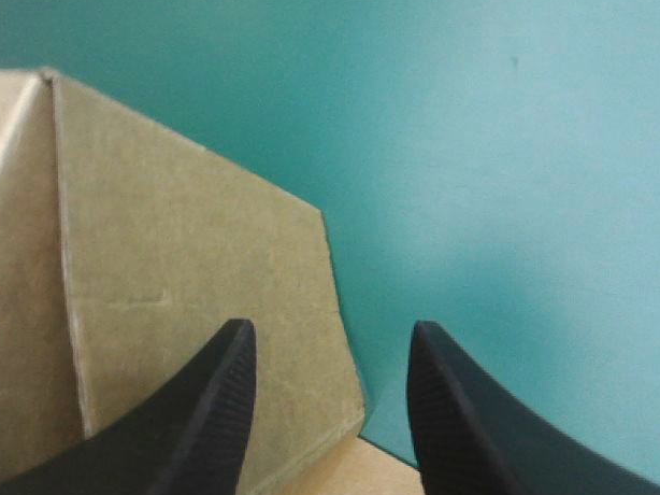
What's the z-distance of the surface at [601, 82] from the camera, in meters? About 0.240 m.
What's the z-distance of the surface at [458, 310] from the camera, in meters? About 0.259 m.
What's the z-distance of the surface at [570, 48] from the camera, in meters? About 0.243 m.
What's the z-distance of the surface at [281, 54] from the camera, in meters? About 0.284 m.
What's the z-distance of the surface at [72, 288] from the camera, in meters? About 0.101 m.
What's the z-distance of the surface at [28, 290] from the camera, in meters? About 0.096 m.
